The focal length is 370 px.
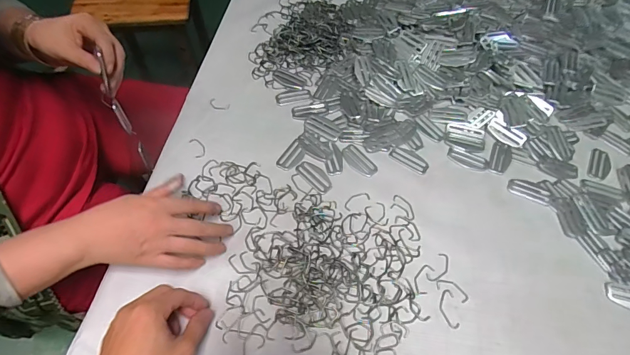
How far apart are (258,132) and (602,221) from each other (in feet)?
1.656

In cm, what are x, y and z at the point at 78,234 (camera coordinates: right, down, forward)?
(-24.6, 6.0, 38.4)

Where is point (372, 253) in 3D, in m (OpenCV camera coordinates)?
(0.074, 0.097, 0.475)

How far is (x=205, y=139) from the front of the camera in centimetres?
56.1

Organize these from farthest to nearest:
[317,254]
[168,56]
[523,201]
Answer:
[168,56]
[523,201]
[317,254]

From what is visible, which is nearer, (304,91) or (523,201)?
(523,201)

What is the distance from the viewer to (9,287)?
14.18 inches

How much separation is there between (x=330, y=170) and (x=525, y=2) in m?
0.597

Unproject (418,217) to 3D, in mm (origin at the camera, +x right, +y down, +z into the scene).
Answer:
(142, 54, 506)

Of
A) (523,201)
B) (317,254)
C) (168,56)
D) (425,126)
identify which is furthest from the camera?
(168,56)

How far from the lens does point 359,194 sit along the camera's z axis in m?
0.520

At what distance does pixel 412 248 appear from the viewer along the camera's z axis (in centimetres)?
48.0

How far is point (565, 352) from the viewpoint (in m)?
0.432

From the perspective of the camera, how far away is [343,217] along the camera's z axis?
499mm

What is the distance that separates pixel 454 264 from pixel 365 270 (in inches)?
4.56

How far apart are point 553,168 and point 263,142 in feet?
1.437

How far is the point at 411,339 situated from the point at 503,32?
56.3cm

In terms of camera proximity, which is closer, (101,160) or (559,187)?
(559,187)

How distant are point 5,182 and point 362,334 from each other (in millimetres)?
476

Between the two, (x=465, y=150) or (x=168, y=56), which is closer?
(x=465, y=150)

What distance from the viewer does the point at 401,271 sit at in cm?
46.4

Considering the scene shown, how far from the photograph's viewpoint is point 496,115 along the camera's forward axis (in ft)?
1.932

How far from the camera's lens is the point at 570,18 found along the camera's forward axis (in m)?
0.751
